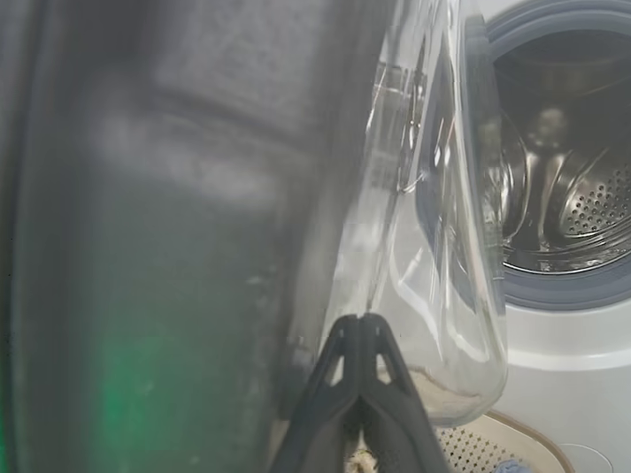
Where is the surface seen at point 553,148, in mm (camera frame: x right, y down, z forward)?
(256, -96, 449)

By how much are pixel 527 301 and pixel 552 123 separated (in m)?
0.209

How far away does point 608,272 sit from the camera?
0.455m

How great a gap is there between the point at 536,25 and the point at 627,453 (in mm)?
530

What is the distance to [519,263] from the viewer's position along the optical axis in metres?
0.509

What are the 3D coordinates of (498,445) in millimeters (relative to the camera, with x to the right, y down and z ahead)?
(248, 286, 567)

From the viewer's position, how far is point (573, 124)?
429 mm

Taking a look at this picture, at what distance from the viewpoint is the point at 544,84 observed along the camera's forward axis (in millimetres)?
419

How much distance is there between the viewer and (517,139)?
463mm

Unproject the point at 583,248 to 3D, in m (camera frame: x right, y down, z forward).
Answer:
(0.306, 0.014, 0.470)

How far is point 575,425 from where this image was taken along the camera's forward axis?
525 mm

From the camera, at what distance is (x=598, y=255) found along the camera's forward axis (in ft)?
1.513

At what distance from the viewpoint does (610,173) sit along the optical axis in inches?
16.98

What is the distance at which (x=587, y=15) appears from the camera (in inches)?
14.30
